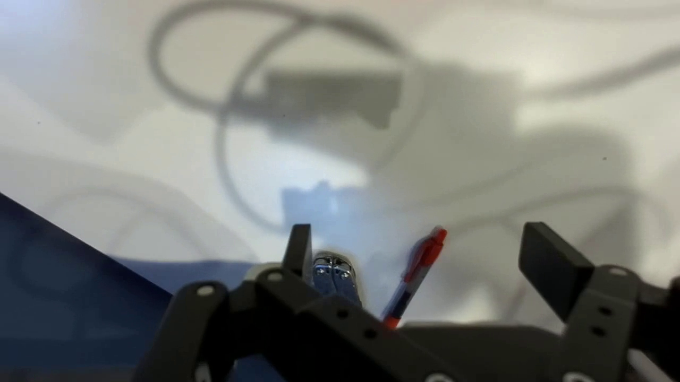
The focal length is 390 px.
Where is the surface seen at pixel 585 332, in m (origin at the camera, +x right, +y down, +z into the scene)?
(0.052, 0.030, 0.084)

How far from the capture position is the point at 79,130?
0.848ft

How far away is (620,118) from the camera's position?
245 mm

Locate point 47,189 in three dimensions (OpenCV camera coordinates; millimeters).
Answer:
(-212, -2, 280)

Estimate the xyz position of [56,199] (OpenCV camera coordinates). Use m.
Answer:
(-0.208, 0.005, 0.284)

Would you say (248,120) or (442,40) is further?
(248,120)

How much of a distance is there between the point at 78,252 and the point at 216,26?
0.202 metres

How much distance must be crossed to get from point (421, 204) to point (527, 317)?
0.475 ft

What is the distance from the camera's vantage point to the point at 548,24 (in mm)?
221

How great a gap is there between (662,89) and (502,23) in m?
0.110

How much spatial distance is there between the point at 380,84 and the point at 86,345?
0.250 m

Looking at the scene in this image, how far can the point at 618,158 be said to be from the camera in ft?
0.847

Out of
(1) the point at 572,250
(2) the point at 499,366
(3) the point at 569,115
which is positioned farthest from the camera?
(3) the point at 569,115

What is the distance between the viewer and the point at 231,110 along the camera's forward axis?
24.9cm

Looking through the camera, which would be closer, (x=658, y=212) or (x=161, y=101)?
(x=161, y=101)

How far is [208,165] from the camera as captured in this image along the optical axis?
0.879 feet

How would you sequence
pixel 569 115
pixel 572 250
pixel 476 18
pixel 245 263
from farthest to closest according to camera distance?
1. pixel 245 263
2. pixel 569 115
3. pixel 476 18
4. pixel 572 250

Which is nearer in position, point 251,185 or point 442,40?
point 442,40

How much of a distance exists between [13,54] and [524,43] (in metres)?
0.305

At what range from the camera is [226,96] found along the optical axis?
0.804 ft

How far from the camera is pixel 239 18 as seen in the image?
0.733 ft

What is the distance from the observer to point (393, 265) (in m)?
0.303

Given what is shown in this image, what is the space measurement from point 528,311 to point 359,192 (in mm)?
179
